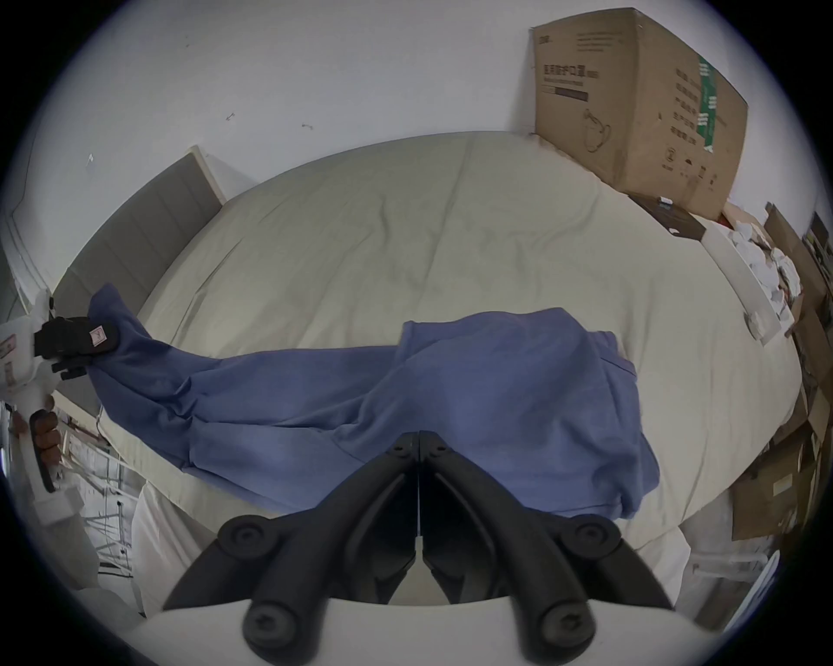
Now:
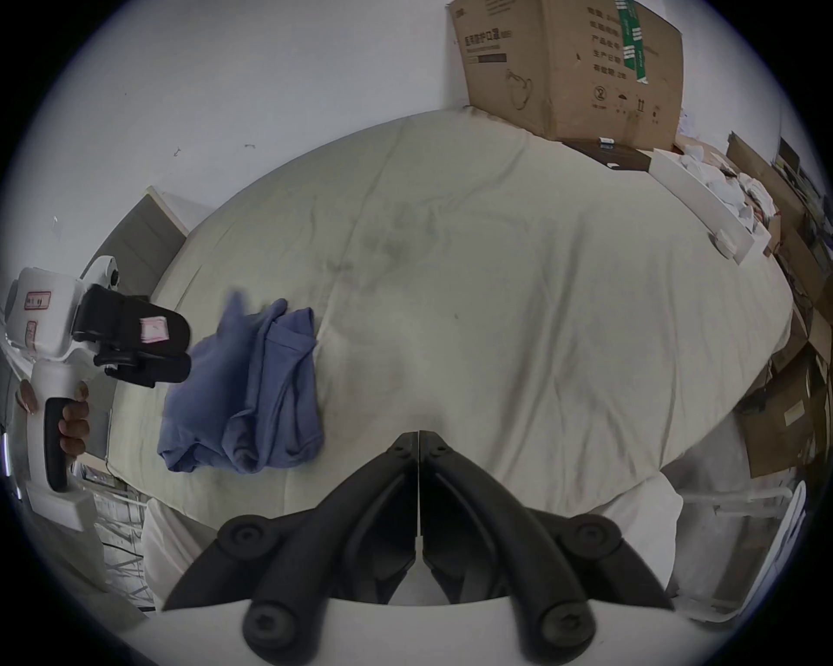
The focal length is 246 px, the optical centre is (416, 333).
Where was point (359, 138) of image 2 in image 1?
[425, 144]
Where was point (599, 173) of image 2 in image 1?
[663, 238]
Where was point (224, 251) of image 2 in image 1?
[272, 231]
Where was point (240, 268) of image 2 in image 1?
[292, 254]
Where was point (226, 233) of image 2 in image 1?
[273, 211]
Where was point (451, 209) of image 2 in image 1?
[539, 249]
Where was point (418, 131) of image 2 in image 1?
[489, 151]
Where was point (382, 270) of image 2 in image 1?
[472, 301]
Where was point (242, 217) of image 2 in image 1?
[293, 198]
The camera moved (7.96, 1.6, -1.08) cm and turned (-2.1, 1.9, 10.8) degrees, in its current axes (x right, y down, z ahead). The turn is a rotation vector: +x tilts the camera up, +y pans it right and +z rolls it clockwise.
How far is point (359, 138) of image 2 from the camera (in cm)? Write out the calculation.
Match in image 1: (425, 144)
Lens distortion: too large to triangulate
Estimated depth ≈ 65.4 cm
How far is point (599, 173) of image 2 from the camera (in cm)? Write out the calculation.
Match in image 1: (663, 238)
Lens distortion: too large to triangulate
Estimated depth ≈ 29.2 cm
